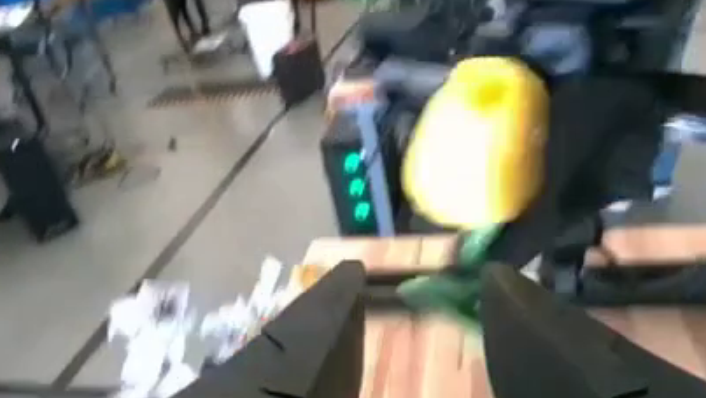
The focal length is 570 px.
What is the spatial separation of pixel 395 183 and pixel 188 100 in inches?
137.75

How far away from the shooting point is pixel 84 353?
230.4cm

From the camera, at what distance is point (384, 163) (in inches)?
77.78

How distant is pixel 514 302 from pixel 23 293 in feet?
10.531

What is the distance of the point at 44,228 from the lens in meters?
3.270

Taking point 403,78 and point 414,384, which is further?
point 414,384

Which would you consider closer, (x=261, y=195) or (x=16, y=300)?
(x=16, y=300)

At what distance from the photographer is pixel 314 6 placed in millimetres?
5772

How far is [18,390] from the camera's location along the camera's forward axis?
7.188 ft

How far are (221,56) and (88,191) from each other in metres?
2.777

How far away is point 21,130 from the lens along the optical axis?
3190mm

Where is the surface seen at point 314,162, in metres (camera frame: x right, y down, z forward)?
(-0.236, -0.230, 3.553)

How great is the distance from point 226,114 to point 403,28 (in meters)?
4.548

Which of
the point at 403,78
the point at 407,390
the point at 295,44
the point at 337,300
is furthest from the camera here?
the point at 295,44

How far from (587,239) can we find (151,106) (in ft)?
16.426

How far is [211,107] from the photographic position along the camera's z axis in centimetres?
482.1

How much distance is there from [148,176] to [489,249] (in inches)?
153.65

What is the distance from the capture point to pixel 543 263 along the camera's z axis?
2.404ft

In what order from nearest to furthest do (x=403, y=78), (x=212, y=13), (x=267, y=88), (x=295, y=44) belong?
(x=403, y=78)
(x=295, y=44)
(x=267, y=88)
(x=212, y=13)

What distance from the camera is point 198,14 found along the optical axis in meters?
5.865

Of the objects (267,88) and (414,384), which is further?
(267,88)

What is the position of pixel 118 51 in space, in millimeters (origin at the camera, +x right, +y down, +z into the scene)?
(-2544, -1601, 6236)

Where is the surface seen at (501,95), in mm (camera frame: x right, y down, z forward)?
(40, -27, 149)
